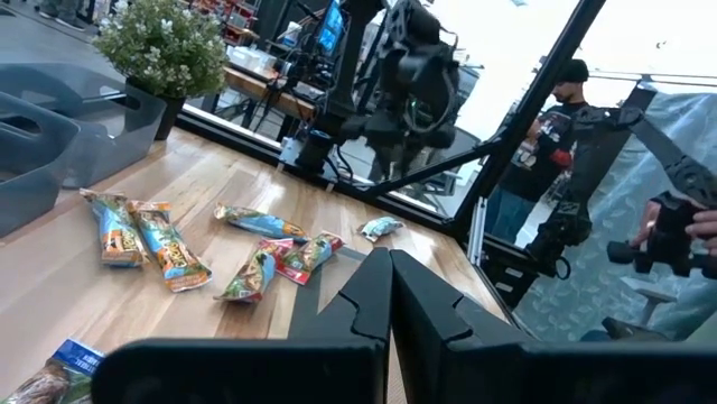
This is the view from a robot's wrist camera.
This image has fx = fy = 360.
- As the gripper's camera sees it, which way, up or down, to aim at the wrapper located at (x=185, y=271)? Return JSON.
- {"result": "down"}
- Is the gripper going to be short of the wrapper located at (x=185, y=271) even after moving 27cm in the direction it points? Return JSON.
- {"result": false}
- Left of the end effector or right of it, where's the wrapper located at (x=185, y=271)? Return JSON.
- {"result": "left"}
